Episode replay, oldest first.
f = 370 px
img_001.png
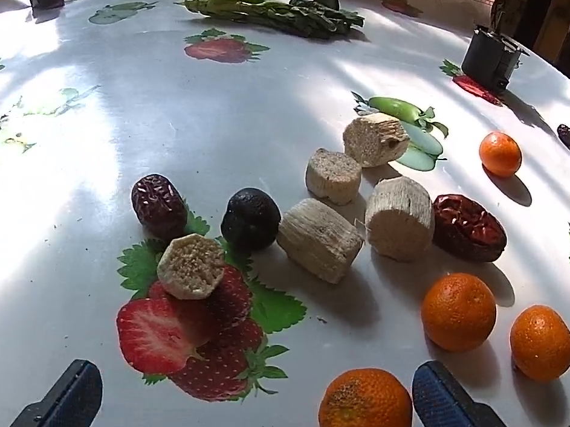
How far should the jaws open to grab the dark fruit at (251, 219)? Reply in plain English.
Something like 2.3 cm.
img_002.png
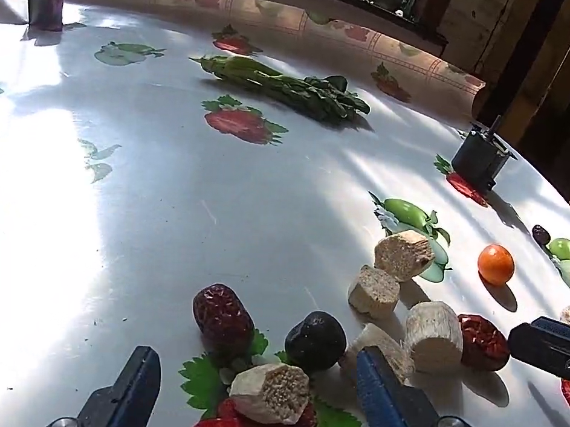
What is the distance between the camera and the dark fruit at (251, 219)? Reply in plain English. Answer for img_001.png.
About 15.1 cm from the camera.
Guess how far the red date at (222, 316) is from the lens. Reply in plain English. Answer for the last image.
Approximately 14.9 cm.
